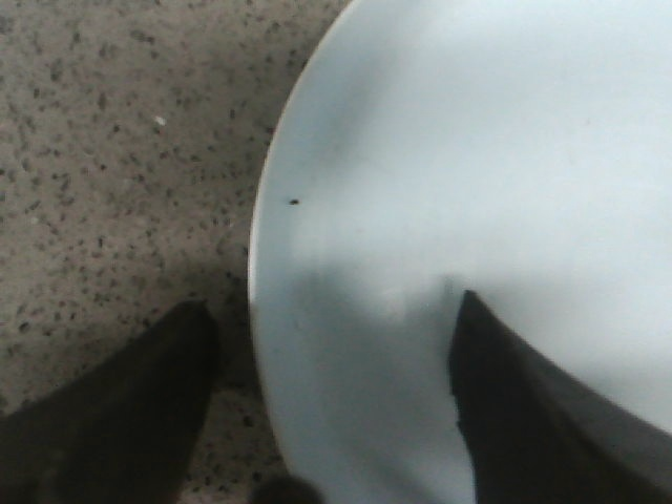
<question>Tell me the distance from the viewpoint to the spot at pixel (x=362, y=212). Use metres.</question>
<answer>about 0.13 metres</answer>
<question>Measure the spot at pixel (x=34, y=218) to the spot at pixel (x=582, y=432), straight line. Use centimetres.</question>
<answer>about 13 centimetres</answer>
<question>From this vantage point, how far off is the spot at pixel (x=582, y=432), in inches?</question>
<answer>about 3 inches</answer>
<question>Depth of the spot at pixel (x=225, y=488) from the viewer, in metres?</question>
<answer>about 0.12 metres</answer>
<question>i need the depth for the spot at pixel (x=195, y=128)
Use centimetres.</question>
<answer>about 13 centimetres</answer>
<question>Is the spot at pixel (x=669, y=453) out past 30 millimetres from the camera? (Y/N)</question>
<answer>Y</answer>
